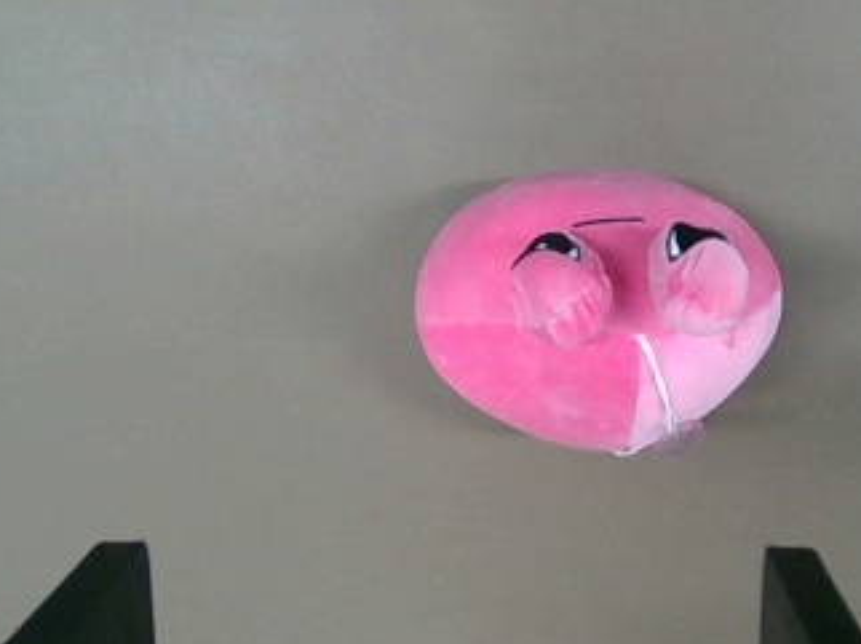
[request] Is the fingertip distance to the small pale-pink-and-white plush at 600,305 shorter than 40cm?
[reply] Yes
